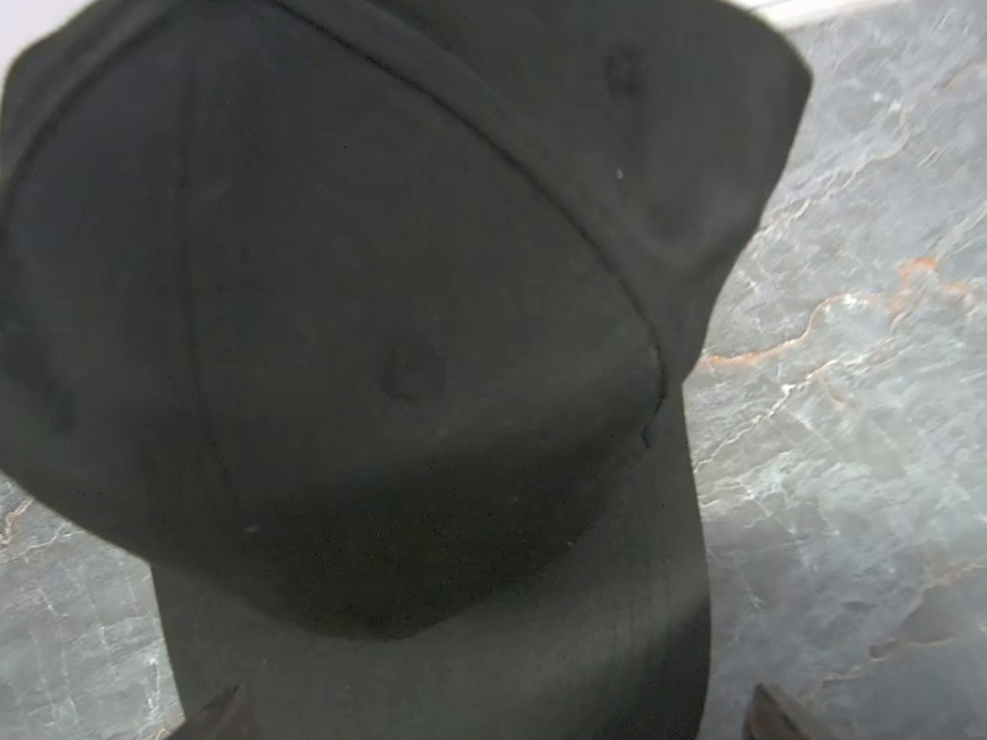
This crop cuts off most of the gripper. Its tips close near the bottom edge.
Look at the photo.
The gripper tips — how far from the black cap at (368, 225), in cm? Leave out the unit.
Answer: 8.4
